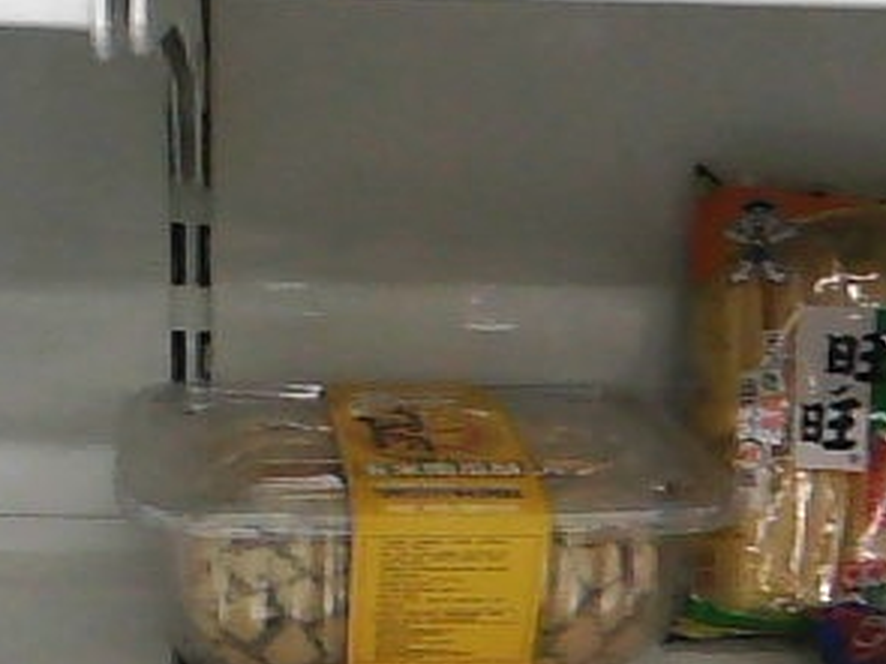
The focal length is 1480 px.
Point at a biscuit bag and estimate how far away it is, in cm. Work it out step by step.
Position in the image: (815, 374)
Edges: (821, 606), (840, 197)
Size in pixels = √((840 - 821)² + (606 - 197)²) = 409 px
True size ≈ 17.6 cm
Distance = focal length × true size / size in pixels = 1480 × 17.6 / 409 = 63.7 cm
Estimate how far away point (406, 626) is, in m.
0.56
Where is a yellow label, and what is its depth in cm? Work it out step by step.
Position in the image: (446, 488)
Edges: (355, 545), (550, 533)
Size in pixels = √((550 - 355)² + (545 - 533)²) = 195 px
True size ≈ 7.2 cm
Distance = focal length × true size / size in pixels = 1480 × 7.2 / 195 = 54.6 cm
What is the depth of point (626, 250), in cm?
67.4
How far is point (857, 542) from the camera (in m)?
0.64
